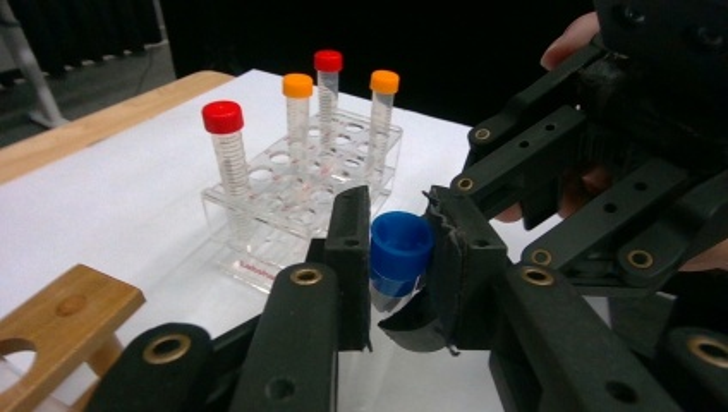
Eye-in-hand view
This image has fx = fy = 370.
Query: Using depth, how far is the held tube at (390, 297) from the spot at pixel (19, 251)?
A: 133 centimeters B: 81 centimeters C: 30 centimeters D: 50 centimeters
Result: C
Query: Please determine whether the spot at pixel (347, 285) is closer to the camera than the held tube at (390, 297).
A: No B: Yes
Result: B
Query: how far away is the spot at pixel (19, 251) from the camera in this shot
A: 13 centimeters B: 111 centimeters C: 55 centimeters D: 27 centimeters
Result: D
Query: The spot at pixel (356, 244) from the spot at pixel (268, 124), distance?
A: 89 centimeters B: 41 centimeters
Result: B
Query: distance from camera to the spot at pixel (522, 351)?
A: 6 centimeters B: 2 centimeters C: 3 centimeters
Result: A
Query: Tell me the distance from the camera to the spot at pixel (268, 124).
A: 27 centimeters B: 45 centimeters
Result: B
